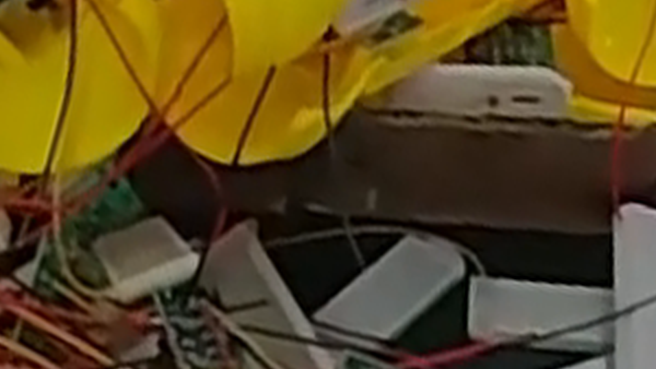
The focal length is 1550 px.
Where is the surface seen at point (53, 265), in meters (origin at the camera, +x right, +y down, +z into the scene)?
(-0.062, 0.018, 0.355)

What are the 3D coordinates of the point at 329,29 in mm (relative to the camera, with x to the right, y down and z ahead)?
(0, -38, 376)

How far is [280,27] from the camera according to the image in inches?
13.74

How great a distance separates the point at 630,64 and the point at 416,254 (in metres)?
0.082

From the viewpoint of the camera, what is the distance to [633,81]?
0.424 meters

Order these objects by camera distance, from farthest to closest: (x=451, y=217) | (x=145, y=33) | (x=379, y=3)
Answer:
(x=451, y=217), (x=379, y=3), (x=145, y=33)

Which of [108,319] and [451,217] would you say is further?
[451,217]

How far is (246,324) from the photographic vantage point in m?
0.397

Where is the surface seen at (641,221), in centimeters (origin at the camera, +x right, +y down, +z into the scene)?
(8.3, 1.0, 40.8)

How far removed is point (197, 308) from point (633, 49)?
0.466 ft

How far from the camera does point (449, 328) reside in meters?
0.434

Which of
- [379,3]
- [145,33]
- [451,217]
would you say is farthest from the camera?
[451,217]

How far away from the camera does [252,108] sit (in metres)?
0.354

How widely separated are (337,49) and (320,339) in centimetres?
7.8

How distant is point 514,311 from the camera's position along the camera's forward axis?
43.9cm

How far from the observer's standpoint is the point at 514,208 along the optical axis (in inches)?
18.01

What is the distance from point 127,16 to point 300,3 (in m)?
0.038

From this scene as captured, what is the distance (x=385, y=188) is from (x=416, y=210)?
0.042 ft

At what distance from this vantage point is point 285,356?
1.308ft

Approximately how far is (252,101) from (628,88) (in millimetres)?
121

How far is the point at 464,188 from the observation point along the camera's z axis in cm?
45.2

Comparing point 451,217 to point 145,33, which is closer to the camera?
point 145,33
